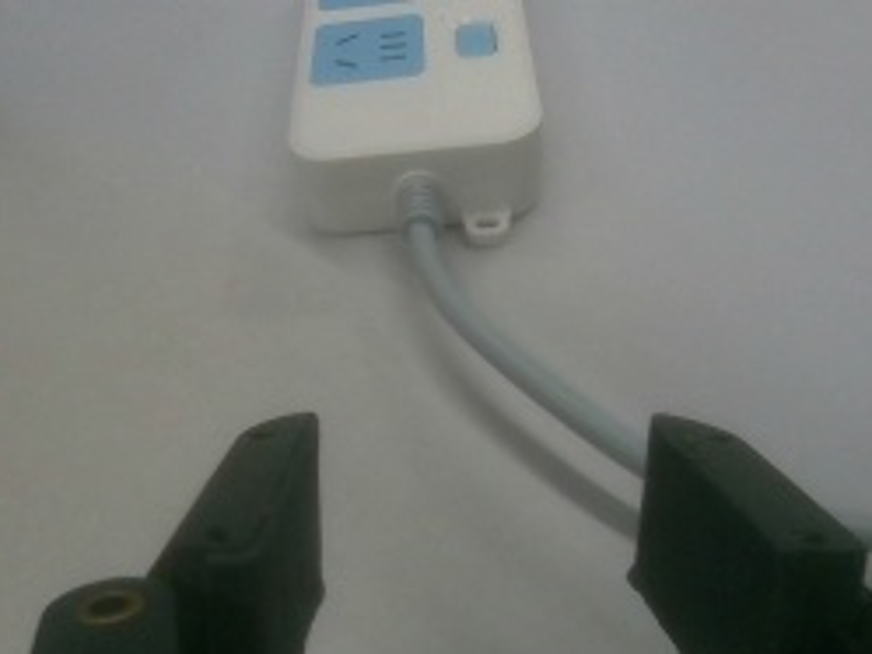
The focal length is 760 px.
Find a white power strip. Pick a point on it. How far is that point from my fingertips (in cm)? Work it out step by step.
Where the fingertips would meet: at (475, 478), depth ≈ 11.2 cm
White power strip: at (414, 92), depth ≈ 21.6 cm
Forward = object depth - fingertip depth = 21.6 - 11.2 = 10.4 cm
Right of the fingertips ≈ -0.9 cm
Down from the fingertips ≈ -10.2 cm
Total distance = √(forward² + right² + down²) = √(10.4² + (-0.9)² + (-10.2)²) = 14.6 cm
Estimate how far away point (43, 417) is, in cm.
20.1
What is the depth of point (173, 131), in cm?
26.4
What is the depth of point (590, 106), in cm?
24.9
